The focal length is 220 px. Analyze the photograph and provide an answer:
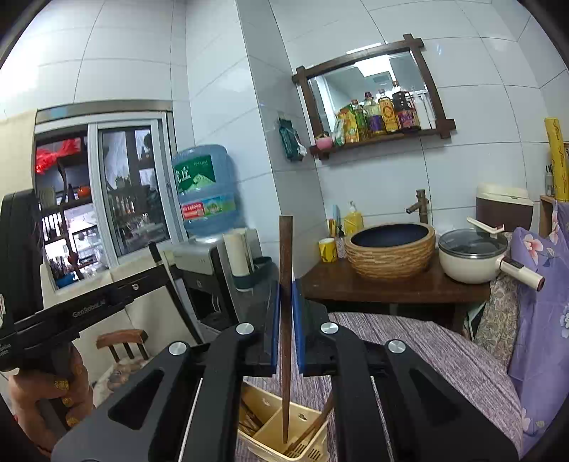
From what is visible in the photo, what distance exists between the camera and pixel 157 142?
37.16 inches

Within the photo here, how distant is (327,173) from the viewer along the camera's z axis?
116.1 cm

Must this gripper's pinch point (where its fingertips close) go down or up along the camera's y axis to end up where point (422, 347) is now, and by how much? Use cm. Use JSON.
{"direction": "down", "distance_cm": 23.4}

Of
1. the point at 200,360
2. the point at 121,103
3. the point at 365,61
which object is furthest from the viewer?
the point at 365,61

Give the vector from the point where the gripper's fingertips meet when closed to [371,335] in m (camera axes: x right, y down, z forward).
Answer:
(0.221, 0.234, 0.354)

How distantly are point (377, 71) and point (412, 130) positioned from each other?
1.298 feet

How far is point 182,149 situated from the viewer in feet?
3.471

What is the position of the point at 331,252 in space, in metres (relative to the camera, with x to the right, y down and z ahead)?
(0.239, 0.111, 1.080)

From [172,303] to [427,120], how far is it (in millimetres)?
1480

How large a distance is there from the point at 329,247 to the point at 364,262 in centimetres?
34.7

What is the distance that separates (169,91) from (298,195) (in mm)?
972

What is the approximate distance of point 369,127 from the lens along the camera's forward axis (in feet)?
2.955

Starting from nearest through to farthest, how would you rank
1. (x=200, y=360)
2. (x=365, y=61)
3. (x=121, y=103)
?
(x=200, y=360) → (x=121, y=103) → (x=365, y=61)

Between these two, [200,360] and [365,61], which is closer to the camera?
[200,360]

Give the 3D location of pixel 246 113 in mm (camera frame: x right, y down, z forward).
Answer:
(-165, -515, 860)

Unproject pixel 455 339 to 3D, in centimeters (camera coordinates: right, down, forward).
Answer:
(40.3, 25.8, 34.5)

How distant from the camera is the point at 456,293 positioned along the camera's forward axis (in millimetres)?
514

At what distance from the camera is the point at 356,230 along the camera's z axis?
1072mm

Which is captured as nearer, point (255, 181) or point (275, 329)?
point (275, 329)

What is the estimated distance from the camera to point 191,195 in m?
0.833

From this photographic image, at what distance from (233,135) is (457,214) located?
44.95 inches

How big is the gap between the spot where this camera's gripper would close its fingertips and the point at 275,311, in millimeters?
39

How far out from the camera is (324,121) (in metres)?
1.090

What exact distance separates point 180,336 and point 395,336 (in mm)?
997

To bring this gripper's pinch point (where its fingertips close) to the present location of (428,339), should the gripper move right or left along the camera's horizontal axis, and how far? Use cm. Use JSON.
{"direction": "right", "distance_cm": 34.4}

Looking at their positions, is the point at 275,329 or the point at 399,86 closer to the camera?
the point at 275,329

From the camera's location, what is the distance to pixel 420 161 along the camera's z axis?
0.863 m
